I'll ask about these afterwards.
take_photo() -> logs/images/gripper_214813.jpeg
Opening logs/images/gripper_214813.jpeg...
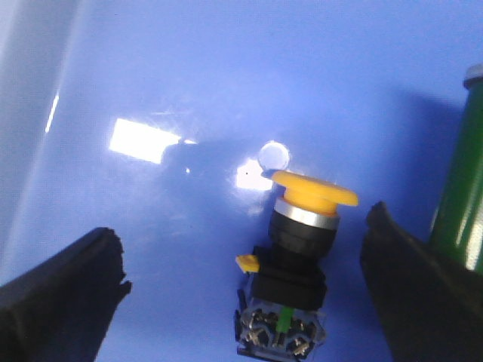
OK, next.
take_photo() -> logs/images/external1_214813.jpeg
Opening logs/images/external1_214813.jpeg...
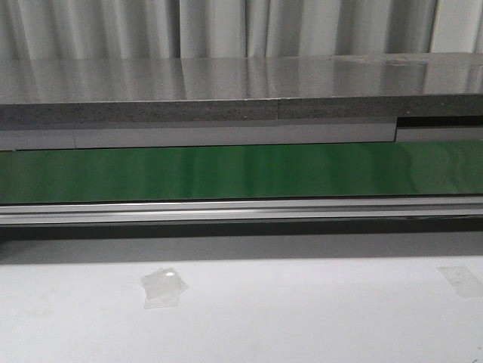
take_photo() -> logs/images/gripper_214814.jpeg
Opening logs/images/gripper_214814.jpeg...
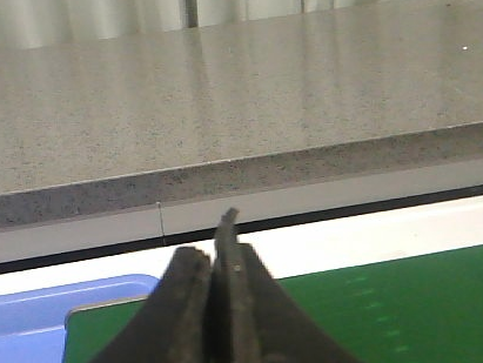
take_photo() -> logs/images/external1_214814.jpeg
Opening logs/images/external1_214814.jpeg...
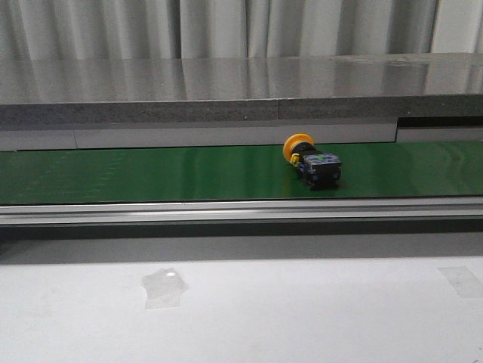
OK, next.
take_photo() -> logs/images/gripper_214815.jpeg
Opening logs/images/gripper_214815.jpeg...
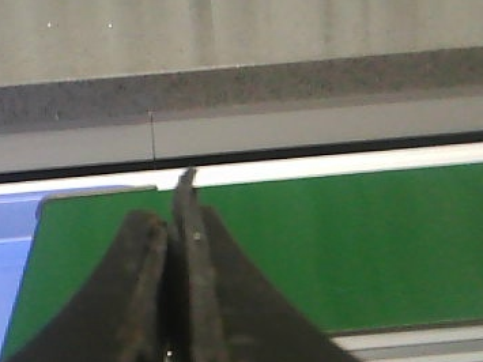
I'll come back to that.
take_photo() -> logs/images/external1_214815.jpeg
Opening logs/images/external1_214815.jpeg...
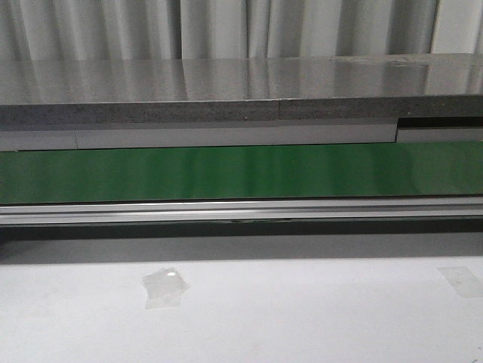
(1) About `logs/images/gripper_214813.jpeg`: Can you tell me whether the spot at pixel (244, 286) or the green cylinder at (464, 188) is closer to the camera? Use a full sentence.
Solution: Between the green cylinder at (464, 188) and the spot at pixel (244, 286), the nearer to the camera turns out to be the green cylinder at (464, 188).
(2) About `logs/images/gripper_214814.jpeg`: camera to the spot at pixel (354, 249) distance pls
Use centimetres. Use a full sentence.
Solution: The z-distance from the camera to the spot at pixel (354, 249) is 60.7 cm.
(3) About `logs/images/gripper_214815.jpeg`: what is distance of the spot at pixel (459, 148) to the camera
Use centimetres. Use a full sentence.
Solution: The distance between the camera and the spot at pixel (459, 148) comes out to 64.9 cm.
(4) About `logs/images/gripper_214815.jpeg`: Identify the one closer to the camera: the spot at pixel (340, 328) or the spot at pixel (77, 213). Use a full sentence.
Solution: Between the spot at pixel (77, 213) and the spot at pixel (340, 328), the nearer to the camera turns out to be the spot at pixel (340, 328).
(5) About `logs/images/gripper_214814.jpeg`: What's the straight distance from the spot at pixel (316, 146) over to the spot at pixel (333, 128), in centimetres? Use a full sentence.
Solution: The segment joining the spot at pixel (316, 146) and the spot at pixel (333, 128) has a length of 4.8 cm.
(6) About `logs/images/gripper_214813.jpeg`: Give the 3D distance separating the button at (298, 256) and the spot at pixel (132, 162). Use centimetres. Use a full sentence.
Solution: The spot at pixel (132, 162) lies at a distance from the button at (298, 256) of about 8.9 cm.
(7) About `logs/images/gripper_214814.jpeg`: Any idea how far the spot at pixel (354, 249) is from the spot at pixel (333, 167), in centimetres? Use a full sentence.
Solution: The spot at pixel (354, 249) and the spot at pixel (333, 167) are 8.9 cm apart.
